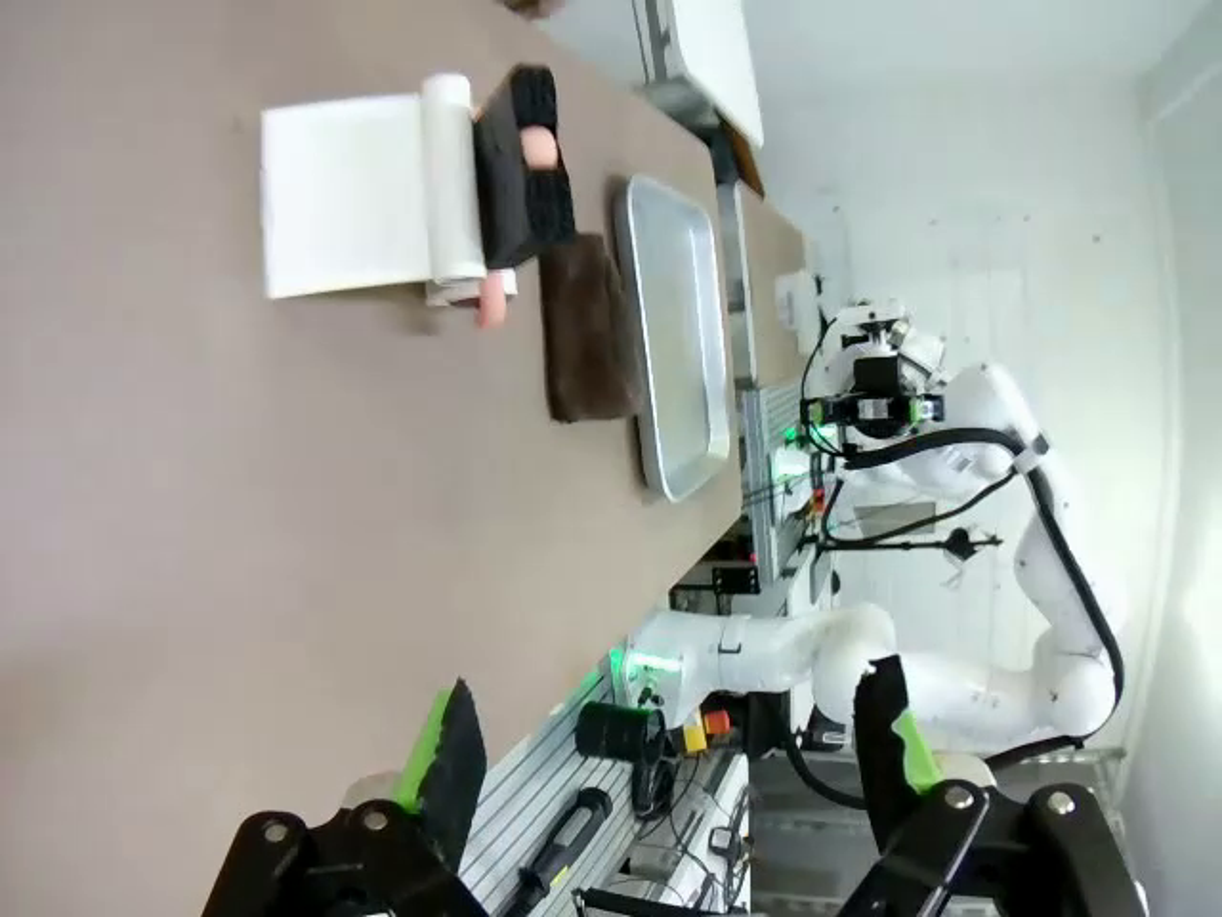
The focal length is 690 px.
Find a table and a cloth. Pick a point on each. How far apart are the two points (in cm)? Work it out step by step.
Table: pixel (193, 497), depth ≈ 27.4 cm
Cloth: pixel (589, 323), depth ≈ 59.1 cm
Gap in the image plane ≈ 21.8 cm
Depth gap = 59.1 - 27.4 = 31.7 cm
Straight-line distance = √(gap in the image plane² + depth gap²) = √(21.8² + 31.7²) = 38.5 cm
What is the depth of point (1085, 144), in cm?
267.2
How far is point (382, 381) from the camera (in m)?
0.389
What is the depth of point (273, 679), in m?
0.307
